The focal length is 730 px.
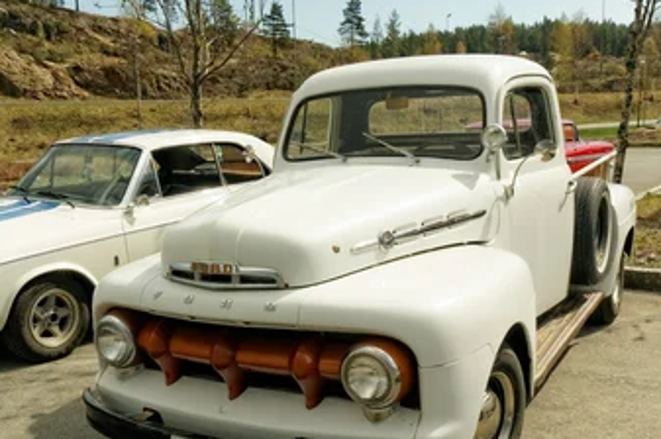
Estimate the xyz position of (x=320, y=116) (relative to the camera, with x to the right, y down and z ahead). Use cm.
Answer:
(-7, -69, 492)

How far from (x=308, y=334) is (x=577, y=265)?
2.90 metres

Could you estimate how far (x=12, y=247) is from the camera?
5.28m

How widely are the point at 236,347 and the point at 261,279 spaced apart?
0.32 metres

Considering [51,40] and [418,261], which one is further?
[51,40]

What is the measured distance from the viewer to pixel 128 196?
19.9ft

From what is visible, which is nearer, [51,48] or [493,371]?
[493,371]

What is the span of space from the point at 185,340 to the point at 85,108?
52.2 metres

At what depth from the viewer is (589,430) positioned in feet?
13.5

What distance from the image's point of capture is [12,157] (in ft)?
108

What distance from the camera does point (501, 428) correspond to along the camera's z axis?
3.51 meters

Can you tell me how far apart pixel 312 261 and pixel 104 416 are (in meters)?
1.25

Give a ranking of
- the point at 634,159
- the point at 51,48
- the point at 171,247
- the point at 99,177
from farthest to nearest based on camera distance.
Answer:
the point at 51,48 → the point at 634,159 → the point at 99,177 → the point at 171,247

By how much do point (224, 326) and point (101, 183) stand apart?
346 centimetres

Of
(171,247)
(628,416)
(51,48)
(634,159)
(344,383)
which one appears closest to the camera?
(344,383)

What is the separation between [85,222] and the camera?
5.77 m

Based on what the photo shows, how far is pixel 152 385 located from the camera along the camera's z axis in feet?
11.1

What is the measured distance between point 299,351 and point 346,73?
2.48 m

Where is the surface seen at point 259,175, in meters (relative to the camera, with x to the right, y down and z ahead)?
(-0.68, -0.42, 7.01)

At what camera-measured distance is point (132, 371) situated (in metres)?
3.49

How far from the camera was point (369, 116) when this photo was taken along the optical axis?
4.75 m

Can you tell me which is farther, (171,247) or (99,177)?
(99,177)

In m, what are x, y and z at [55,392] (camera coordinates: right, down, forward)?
(-1.88, 1.19, 4.86)
